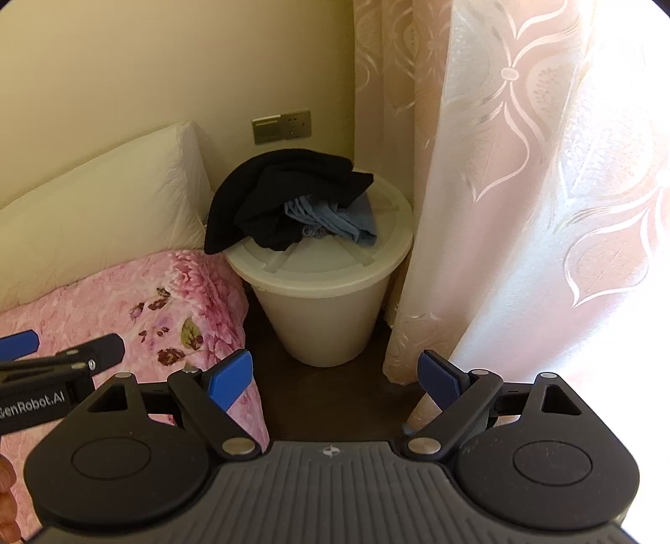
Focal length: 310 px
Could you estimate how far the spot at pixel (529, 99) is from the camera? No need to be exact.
About 11 in from the camera.
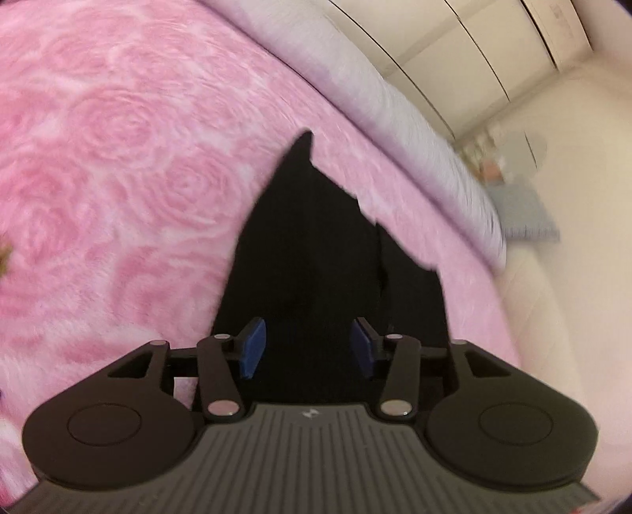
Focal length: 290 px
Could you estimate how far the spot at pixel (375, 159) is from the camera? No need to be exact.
About 27 in from the camera.
